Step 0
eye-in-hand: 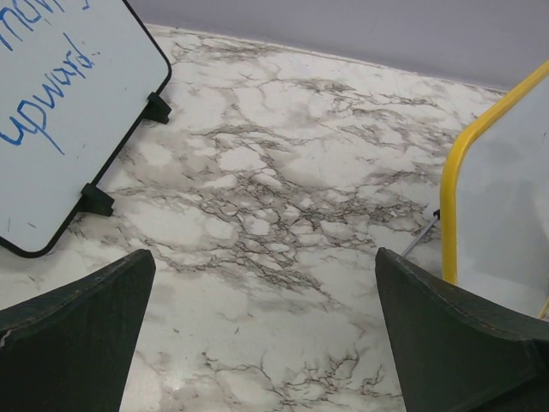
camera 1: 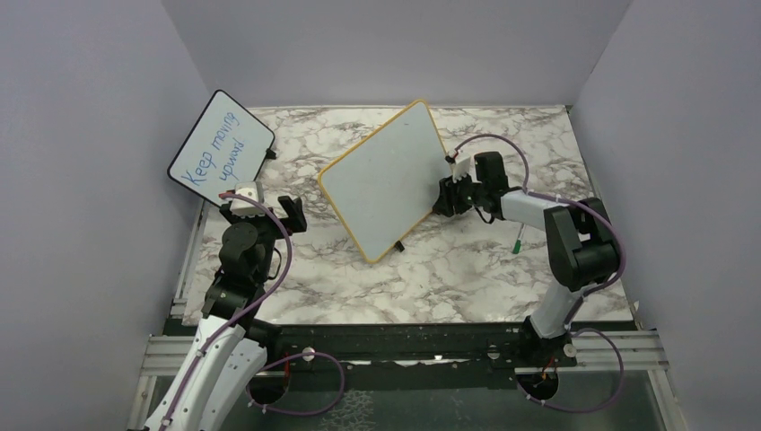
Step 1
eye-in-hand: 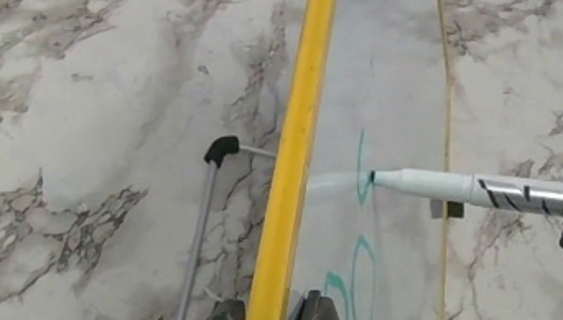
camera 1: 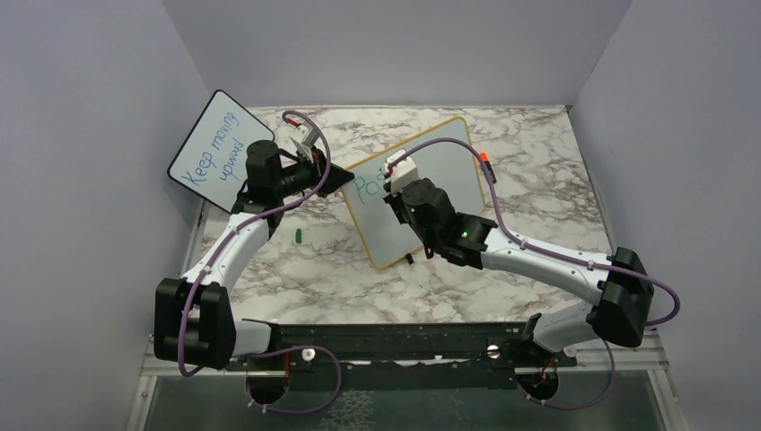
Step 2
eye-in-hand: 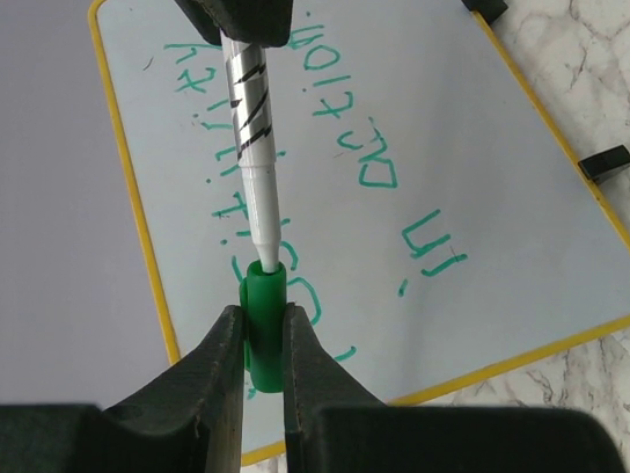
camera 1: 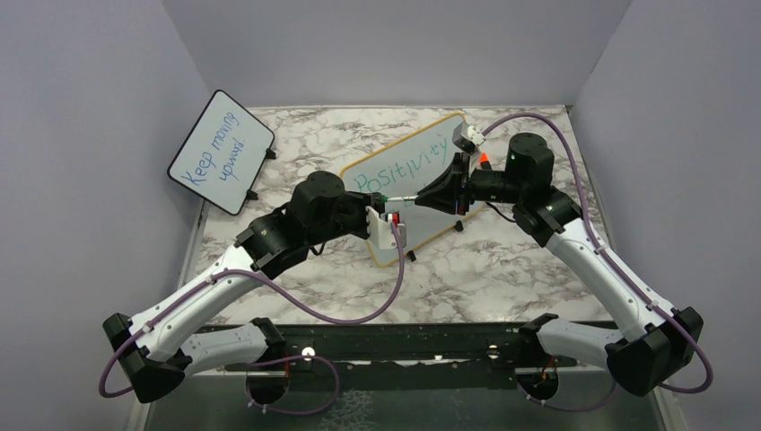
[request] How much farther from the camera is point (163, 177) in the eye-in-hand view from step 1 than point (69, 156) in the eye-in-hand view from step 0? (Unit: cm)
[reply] 5.9 centimeters.
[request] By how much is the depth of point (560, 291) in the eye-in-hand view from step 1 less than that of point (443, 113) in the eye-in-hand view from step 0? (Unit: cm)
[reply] 11.1 centimeters.
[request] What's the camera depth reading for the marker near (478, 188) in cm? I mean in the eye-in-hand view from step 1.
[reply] 20.8 centimeters.
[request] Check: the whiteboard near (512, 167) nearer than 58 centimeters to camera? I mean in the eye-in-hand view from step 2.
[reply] Yes.
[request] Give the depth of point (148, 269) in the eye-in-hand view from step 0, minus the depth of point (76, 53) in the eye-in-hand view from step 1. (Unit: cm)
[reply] -30.0 centimeters.
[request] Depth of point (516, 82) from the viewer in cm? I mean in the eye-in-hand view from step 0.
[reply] 68.0 centimeters.
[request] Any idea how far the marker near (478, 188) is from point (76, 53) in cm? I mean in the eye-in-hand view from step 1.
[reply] 30.7 centimeters.
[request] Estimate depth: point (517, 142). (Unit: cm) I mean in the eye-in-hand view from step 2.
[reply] 33.5 centimeters.
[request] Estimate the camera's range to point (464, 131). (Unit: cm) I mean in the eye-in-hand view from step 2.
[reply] 33.7 centimeters.
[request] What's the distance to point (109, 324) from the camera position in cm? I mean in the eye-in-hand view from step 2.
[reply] 65.9 centimeters.
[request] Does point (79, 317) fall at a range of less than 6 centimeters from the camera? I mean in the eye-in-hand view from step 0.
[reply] No.
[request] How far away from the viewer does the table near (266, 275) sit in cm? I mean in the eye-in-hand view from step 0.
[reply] 38.4 centimeters.
